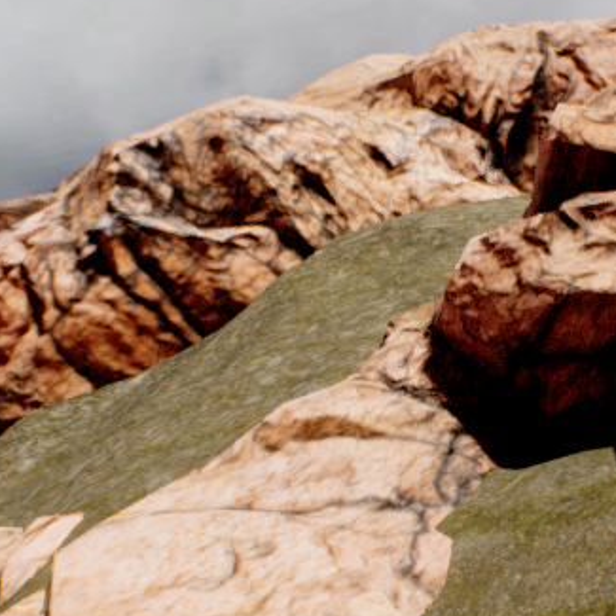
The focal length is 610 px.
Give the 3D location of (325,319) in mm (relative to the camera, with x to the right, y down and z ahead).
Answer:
(867, 558, 26753)

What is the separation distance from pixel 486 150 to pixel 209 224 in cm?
2577

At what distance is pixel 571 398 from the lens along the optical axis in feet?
37.9

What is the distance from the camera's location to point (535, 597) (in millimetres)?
7416

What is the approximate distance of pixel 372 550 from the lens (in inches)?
414

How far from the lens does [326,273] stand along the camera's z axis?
34.0 meters

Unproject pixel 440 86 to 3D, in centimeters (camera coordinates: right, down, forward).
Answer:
(1195, -1915, 5507)

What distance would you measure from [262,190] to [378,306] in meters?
18.5

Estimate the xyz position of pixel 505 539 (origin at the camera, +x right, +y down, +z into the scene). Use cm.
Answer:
(326, 383, 930)

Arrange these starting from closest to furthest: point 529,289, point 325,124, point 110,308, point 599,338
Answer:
point 599,338
point 529,289
point 110,308
point 325,124

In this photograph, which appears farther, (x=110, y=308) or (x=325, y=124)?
(x=325, y=124)

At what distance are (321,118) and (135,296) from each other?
756 inches

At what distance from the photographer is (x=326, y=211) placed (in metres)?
43.8

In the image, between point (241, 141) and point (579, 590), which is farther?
point (241, 141)

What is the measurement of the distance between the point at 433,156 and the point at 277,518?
45.7m

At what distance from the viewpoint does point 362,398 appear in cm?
1437

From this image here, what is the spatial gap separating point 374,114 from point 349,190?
1482 cm

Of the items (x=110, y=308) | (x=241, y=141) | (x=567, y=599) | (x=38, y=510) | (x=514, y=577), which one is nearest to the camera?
(x=567, y=599)

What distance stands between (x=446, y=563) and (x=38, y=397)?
116 ft

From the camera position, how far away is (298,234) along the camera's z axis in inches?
1627

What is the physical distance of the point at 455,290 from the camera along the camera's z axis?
46.1 feet

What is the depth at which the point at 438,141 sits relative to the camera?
177 feet

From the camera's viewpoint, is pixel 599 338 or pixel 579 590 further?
pixel 599 338
